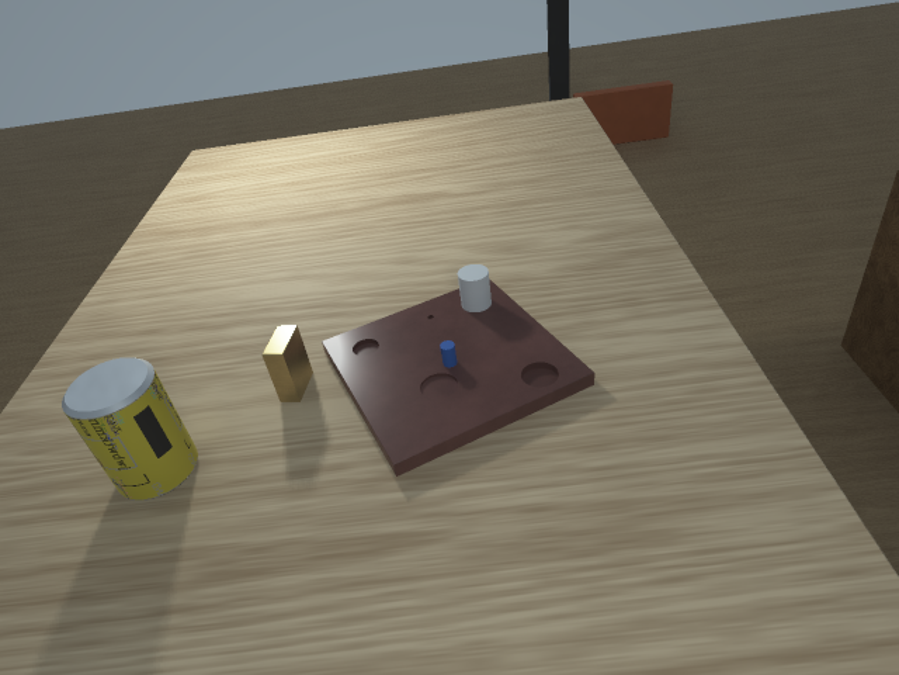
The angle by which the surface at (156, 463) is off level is 90°.
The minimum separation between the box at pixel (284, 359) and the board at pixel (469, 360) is 22 mm.
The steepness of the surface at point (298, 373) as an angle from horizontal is 90°.
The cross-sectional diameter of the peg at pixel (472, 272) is 34 mm.
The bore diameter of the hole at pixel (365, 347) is 29 mm.
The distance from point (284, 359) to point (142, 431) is 139 mm.
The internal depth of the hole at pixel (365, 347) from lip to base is 6 mm.
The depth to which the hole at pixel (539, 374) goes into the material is 8 mm.
